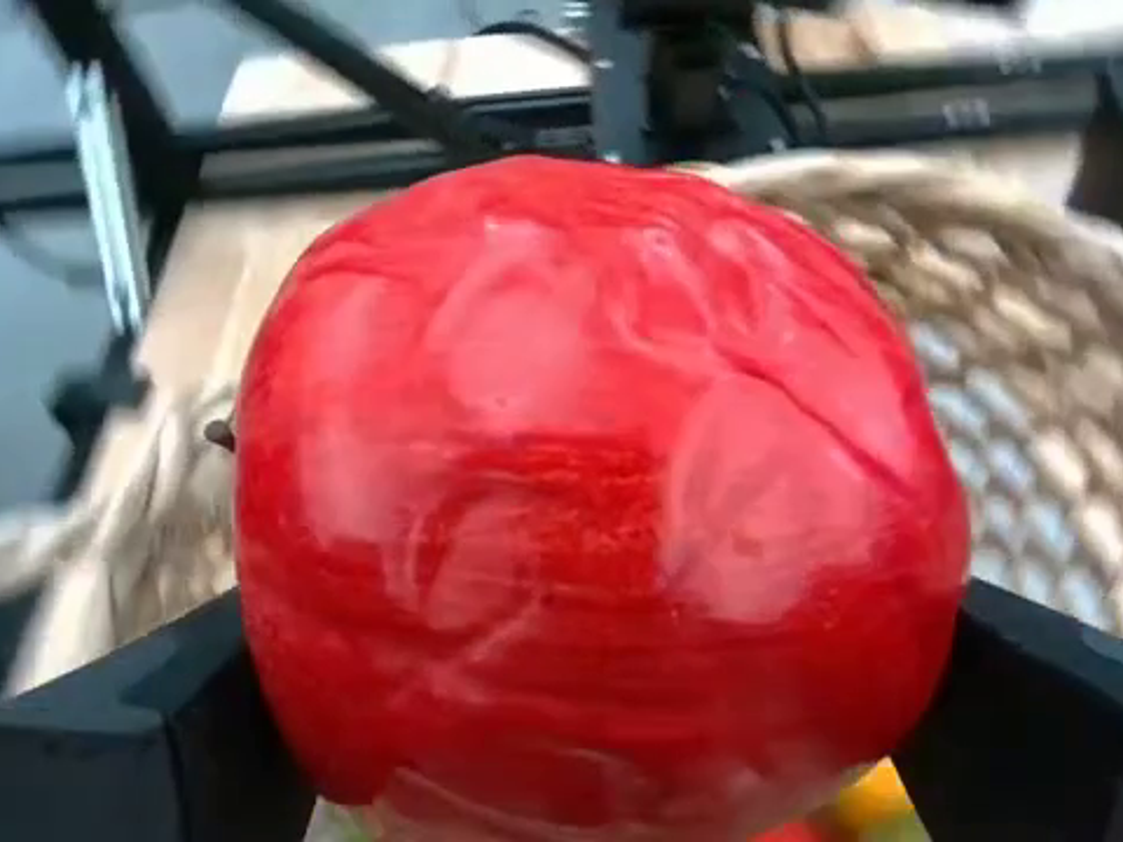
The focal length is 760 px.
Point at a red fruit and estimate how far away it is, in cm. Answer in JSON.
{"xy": [600, 504], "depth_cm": 6.1}
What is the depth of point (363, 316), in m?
0.068
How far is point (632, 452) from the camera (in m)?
0.062
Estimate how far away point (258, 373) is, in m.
0.073
